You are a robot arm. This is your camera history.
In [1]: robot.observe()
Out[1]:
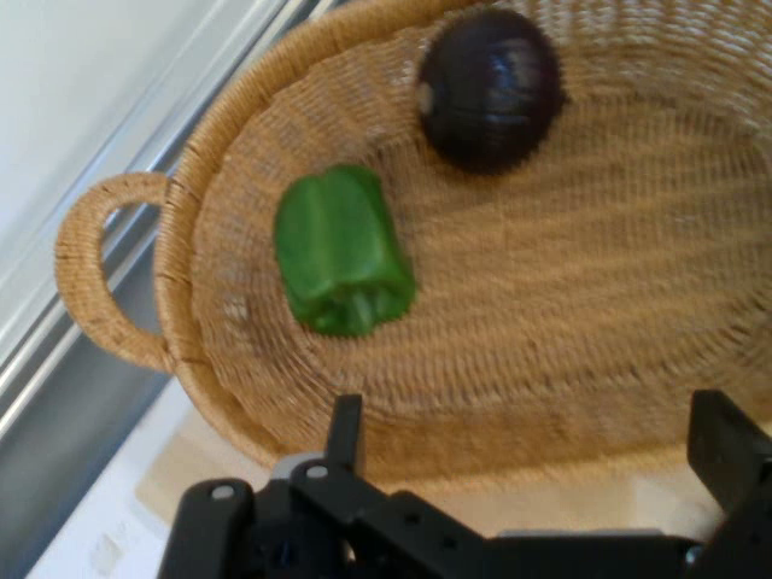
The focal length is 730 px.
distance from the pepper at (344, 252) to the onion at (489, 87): 10.5 centimeters
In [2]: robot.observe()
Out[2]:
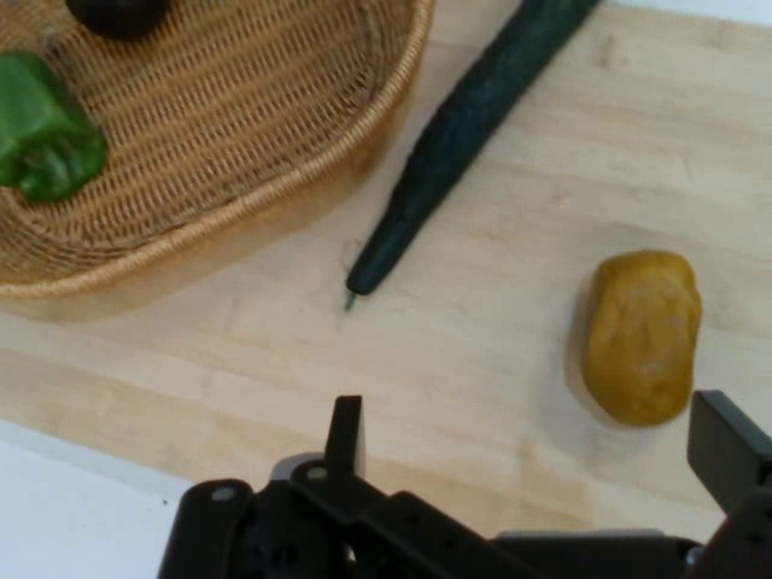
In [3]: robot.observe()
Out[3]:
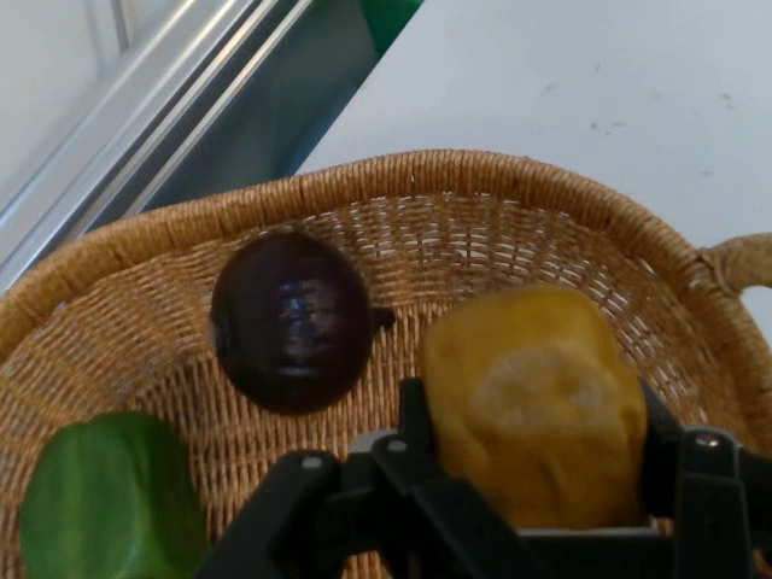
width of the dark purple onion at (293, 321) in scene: 7.6 centimeters
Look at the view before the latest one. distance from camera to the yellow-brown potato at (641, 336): 36.6 centimeters
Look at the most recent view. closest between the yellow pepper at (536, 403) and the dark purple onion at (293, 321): The yellow pepper
